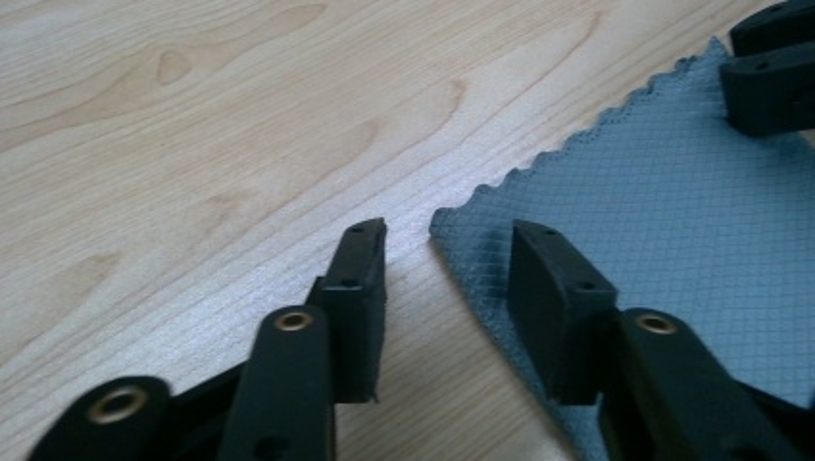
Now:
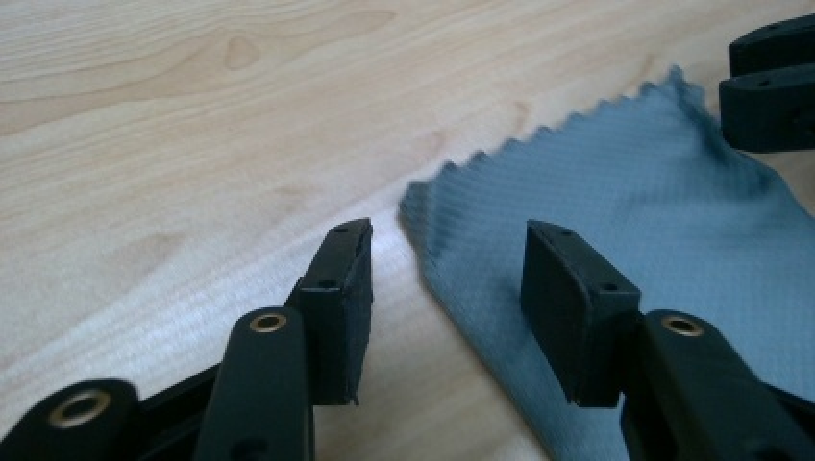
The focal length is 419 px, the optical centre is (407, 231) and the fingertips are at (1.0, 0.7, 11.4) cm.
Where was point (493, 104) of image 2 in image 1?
[428, 86]
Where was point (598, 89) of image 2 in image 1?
[542, 56]
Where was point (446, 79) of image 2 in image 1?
[380, 66]
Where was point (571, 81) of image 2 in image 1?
[512, 51]
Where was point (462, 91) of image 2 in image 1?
[396, 76]
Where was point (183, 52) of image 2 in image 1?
[116, 73]
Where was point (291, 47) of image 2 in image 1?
[221, 54]
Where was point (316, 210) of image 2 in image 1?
[248, 215]
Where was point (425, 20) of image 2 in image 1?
[357, 8]
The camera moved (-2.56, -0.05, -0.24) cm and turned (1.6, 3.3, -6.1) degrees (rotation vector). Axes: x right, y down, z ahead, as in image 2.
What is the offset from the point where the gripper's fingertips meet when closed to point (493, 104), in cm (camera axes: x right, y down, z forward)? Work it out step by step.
Match in image 1: (428, 86)
Lens distortion: small
Corrected for the turn = (428, 86) rotated by (-1.6, -3.3, 6.1) degrees = (418, 101)
Shift in x = 418 - 493 = -75 px
Pixels from centre = 418 - 407 = 11 px
Depth = (focal length * move right - pixels from centre * move ahead) / shift = (419 * (-2.56) - 11 * (-0.24)) / (-75) = (-1072.64 - (-2.64)) / (-75) = -1070 / (-75) = 14.3 cm
Right of the camera = (x - centre x) * depth / focal length = (493 - 407) * 14.3 / 419 = 2.9 cm
Down from the camera = (y - centre y) * depth / focal length = (104 - 231) * 14.3 / 419 = -4.3 cm
From the fingertips = (right, down, depth) - fingertips = (2.9, -4.3, 14.3) - (1.0, 0.7, 11.4) = (1.9, -5.0, 2.9) cm
Between the fingers? no
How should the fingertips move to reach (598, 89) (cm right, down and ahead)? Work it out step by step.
Match in image 1: (542, 56)
Lens distortion: small
Corrected for the turn = (542, 56) rotated by (-1.6, -3.3, 6.1) degrees = (531, 86)
Shift in x = 531 - 598 = -67 px
Pixels from centre = 531 - 407 = 124 px
Depth = (focal length * move right - pixels from centre * move ahead) / shift = (419 * (-2.56) - 124 * (-0.24)) / (-67) = (-1072.64 - (-29.76)) / (-67) = -1042.88 / (-67) = 15.6 cm
Right of the camera = (x - centre x) * depth / focal length = (598 - 407) * 15.6 / 419 = 7.1 cm
Down from the camera = (y - centre y) * depth / focal length = (89 - 231) * 15.6 / 419 = -5.3 cm
From the fingertips = (right, down, depth) - fingertips = (7.1, -5.3, 15.6) - (1.0, 0.7, 11.4) = (6.1, -6.0, 4.2) cm
Between the fingers? no
